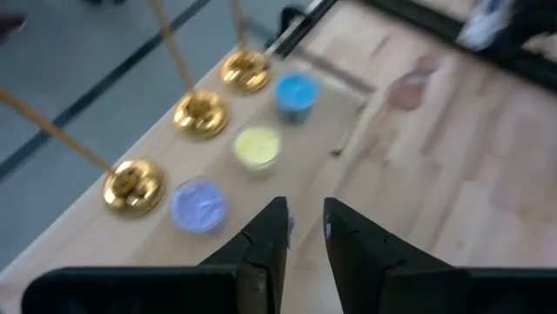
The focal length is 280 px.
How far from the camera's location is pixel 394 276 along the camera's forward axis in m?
0.05

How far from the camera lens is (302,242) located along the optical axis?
436mm

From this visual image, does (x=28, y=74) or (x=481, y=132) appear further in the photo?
(x=28, y=74)

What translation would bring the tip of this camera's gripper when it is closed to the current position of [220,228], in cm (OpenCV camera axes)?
(-7.3, 5.2, 18.6)

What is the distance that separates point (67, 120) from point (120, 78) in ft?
1.18

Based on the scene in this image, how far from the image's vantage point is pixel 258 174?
32.3 centimetres

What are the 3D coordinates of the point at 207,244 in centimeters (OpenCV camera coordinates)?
(-7.5, 8.7, 28.9)

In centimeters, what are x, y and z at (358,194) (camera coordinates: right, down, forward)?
(12.8, 5.7, 46.9)

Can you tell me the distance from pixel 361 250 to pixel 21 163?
186.4cm

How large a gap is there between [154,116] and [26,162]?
0.65m

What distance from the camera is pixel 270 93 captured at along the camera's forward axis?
0.37 metres

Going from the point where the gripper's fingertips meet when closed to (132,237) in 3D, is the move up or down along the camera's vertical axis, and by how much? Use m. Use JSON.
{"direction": "down", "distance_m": 0.061}

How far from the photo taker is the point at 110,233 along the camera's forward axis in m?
0.29

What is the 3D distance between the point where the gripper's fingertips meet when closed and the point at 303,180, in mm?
212

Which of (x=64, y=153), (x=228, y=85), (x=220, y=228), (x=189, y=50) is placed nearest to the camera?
(x=220, y=228)

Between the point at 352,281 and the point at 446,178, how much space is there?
48.7 cm

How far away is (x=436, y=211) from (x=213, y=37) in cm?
169.5

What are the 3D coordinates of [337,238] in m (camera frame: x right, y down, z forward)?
(0.018, 0.024, 0.088)

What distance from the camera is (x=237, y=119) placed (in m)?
0.35

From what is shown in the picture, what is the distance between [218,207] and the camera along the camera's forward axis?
0.27 meters

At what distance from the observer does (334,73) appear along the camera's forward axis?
1.874 feet

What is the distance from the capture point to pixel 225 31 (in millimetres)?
1781

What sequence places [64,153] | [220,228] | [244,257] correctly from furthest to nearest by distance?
[64,153] → [220,228] → [244,257]

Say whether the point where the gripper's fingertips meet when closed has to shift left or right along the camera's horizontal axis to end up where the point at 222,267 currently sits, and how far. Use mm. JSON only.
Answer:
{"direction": "left", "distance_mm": 18}

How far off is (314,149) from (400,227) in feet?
0.73

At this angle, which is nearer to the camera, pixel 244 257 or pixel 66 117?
pixel 244 257

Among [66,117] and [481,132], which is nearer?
[481,132]
